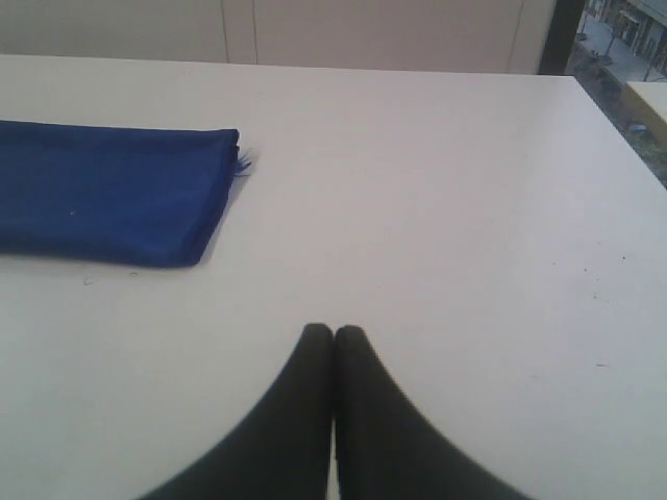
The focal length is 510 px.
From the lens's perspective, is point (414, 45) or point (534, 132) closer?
point (534, 132)

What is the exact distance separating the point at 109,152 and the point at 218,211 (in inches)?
5.27

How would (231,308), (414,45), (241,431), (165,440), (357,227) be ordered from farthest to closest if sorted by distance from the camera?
(414,45) → (357,227) → (231,308) → (165,440) → (241,431)

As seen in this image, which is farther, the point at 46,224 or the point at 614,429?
the point at 46,224

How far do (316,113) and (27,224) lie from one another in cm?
31.5

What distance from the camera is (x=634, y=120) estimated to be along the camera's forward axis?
0.66 meters

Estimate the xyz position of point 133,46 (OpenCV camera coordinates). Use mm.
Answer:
(-328, -301, 857)

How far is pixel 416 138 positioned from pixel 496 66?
41.1 centimetres

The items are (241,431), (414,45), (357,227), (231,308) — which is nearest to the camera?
(241,431)

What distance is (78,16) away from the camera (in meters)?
0.83

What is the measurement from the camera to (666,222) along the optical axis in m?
0.43

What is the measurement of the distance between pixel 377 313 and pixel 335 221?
0.10m

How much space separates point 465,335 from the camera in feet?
1.07

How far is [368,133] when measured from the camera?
545 millimetres

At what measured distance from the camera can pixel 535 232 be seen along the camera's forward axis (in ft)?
1.35

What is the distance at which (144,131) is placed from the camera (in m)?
0.49

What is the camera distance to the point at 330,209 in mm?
433

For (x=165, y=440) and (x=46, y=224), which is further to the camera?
(x=46, y=224)

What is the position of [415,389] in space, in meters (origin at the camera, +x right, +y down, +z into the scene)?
(0.047, 0.092, 0.294)

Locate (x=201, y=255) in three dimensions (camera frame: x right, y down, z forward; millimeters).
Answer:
(-97, 20, 381)

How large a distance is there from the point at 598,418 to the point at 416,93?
1.466 feet

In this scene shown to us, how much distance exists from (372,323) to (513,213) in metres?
0.18

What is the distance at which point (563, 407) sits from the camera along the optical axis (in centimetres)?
28.7
